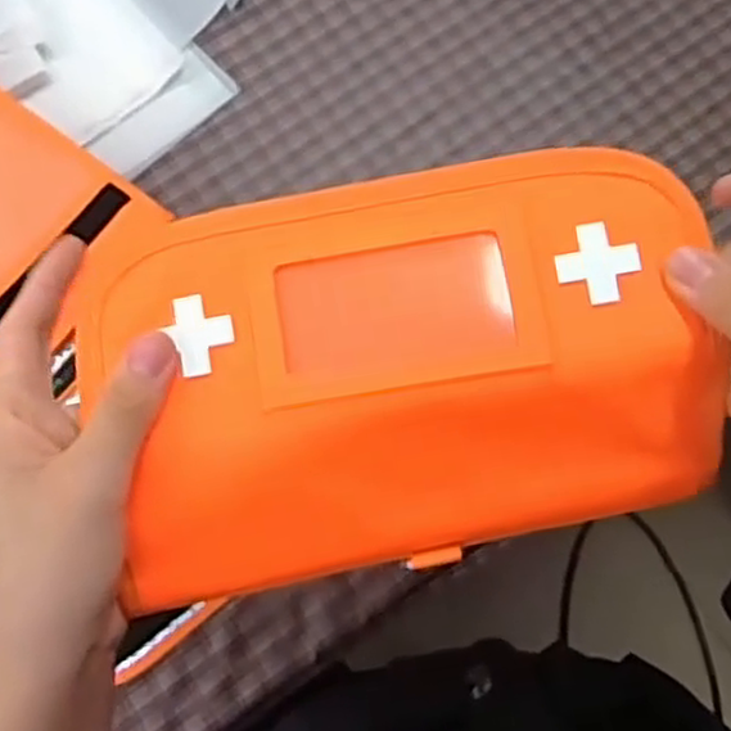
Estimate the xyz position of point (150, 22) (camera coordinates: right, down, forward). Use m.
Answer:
(-0.191, -0.305, 0.805)

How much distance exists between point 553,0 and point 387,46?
0.161 metres

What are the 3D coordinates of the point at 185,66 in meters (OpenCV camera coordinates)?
(-0.159, -0.266, 0.802)

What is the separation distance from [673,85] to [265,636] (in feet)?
1.913

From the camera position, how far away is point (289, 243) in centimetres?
33.5

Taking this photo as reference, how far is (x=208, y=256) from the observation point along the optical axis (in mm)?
337

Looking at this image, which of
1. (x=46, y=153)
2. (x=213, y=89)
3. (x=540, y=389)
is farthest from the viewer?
(x=213, y=89)

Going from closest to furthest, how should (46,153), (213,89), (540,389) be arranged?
(540,389), (46,153), (213,89)

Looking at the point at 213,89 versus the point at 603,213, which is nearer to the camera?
the point at 603,213

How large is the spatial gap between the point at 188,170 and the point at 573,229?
526 mm

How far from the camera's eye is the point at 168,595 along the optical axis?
1.105 feet

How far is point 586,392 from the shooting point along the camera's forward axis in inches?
12.83

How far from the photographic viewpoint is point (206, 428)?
12.64 inches

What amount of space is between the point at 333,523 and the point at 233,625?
0.378 meters

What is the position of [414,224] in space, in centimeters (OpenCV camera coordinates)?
(1.8, -5.2, 33.4)

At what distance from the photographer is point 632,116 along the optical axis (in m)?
0.792

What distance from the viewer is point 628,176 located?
0.329 metres

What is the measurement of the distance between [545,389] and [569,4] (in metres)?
0.617

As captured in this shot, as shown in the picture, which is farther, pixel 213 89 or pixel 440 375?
pixel 213 89

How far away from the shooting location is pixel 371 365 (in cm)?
32.6

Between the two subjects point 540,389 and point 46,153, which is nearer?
point 540,389

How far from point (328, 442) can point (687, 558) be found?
0.380 m

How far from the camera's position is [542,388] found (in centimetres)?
32.4
